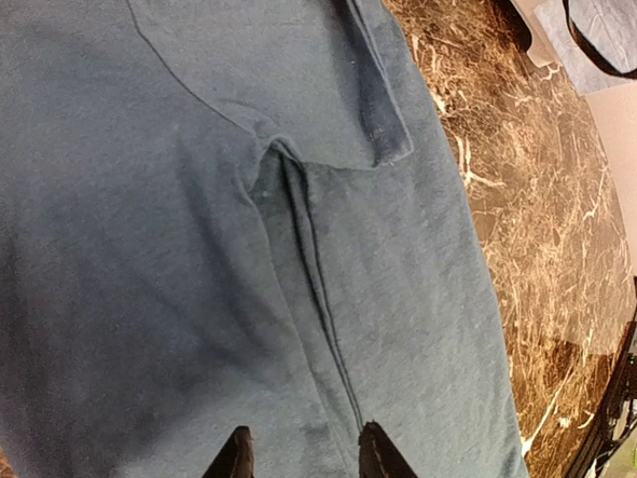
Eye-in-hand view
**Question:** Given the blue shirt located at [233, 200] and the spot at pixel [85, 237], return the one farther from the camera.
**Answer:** the blue shirt located at [233, 200]

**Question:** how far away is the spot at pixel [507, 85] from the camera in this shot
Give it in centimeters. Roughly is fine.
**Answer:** 27 centimeters

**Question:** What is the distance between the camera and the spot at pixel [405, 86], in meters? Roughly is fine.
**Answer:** 0.18 meters

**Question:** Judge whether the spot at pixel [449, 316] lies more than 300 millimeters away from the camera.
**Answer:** no

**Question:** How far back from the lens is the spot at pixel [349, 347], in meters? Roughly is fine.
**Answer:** 0.15 meters

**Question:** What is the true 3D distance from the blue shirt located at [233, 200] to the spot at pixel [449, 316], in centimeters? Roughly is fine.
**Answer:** 12 centimeters

